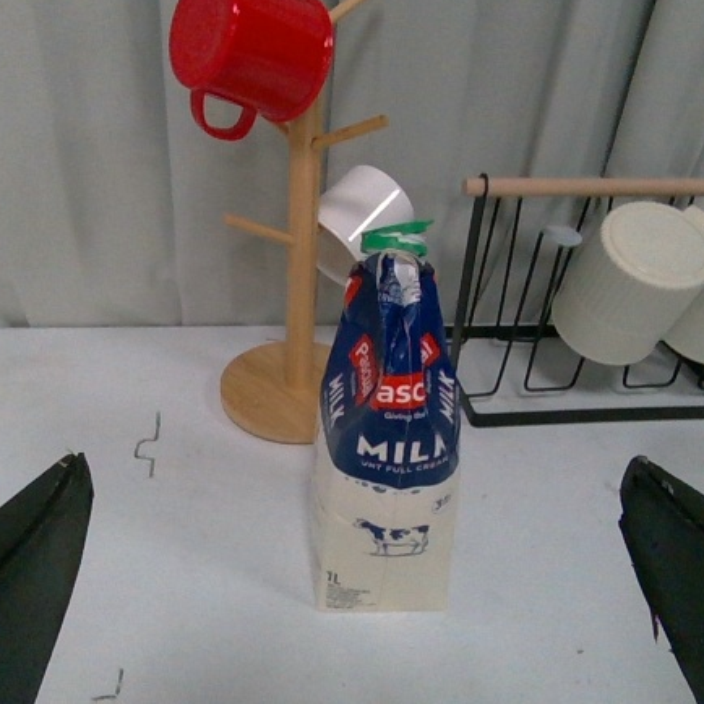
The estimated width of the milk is 2.8 in.
